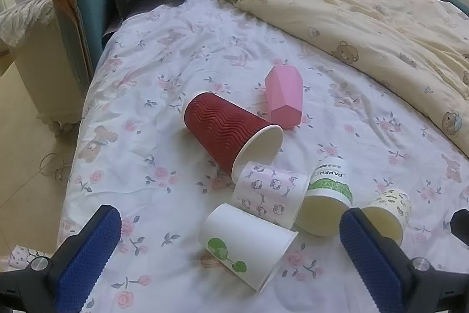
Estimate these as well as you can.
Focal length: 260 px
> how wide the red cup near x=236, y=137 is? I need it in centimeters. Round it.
7
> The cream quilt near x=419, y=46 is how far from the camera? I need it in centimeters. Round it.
55
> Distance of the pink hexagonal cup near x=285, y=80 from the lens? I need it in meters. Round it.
0.40
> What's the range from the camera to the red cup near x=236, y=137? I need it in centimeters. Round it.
28
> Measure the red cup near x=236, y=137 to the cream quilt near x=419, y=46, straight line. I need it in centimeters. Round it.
64
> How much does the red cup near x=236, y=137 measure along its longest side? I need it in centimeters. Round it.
13
